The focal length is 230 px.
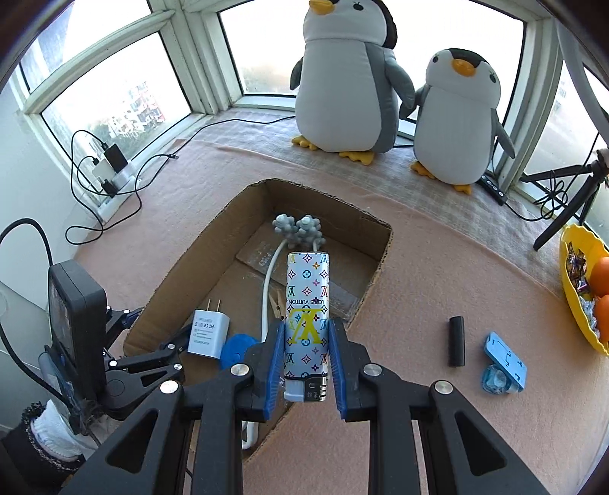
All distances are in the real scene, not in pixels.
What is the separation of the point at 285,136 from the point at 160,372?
43.7 centimetres

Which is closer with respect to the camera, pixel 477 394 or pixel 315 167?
pixel 477 394

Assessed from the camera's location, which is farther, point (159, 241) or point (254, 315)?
point (159, 241)

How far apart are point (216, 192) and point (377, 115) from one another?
0.921 ft

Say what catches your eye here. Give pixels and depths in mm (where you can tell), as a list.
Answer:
- patterned lighter [307, 305]: 119 mm
- cardboard box [379, 257]

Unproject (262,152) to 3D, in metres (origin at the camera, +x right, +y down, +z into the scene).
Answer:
(-0.080, -0.206, 0.394)

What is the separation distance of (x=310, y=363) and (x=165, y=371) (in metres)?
0.137

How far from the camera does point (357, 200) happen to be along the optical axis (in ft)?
1.000

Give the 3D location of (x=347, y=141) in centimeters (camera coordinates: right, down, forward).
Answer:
(6.5, -19.4, 32.9)

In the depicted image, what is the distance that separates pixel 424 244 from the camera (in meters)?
0.260

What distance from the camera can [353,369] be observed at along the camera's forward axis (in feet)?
0.265

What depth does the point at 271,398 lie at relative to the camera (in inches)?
2.77

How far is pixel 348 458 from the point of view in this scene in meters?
0.164

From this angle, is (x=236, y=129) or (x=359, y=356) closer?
(x=359, y=356)

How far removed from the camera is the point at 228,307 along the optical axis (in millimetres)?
251

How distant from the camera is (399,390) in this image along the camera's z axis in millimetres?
65

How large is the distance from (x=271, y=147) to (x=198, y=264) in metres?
0.274

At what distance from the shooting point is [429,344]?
0.206 meters
